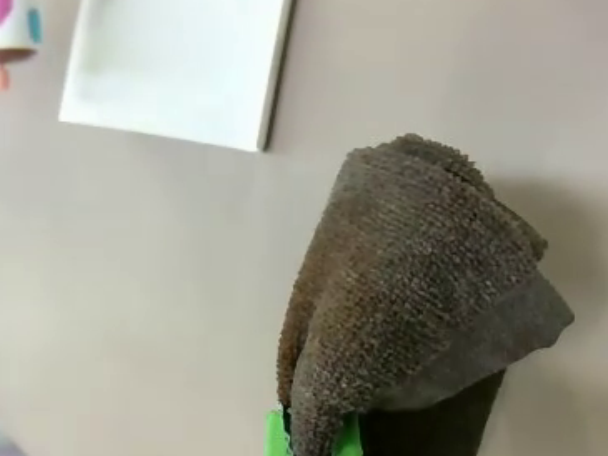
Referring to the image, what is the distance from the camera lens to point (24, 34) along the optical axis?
25.7cm

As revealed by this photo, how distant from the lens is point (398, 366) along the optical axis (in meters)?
0.119

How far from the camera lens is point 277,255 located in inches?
13.39

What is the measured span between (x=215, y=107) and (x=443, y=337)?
0.248 meters

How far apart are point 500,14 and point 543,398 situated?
174 millimetres

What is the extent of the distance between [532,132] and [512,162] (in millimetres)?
16

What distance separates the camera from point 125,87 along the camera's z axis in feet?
1.073

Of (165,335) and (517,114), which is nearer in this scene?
(517,114)

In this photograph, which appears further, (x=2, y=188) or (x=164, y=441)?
(x=2, y=188)

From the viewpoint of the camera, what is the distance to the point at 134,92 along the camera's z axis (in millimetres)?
328

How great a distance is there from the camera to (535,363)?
0.245 metres

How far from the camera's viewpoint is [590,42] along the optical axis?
235 millimetres

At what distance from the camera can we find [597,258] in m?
0.231

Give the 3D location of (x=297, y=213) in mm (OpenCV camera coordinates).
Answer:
(-4, -8, 332)

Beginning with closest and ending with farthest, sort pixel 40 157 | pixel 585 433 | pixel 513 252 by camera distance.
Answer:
pixel 513 252
pixel 585 433
pixel 40 157

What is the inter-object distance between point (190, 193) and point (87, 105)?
0.093 m

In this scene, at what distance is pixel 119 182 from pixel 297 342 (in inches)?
13.28

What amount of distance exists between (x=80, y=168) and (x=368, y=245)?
408mm

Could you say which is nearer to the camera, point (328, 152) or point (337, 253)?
point (337, 253)

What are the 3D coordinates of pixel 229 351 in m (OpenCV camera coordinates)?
(-0.045, 0.075, 0.361)

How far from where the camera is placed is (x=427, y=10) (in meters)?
0.286

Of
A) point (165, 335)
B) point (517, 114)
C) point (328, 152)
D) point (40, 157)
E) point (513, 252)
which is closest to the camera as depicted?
point (513, 252)

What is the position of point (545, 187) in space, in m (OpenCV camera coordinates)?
(0.103, -0.018, 0.247)
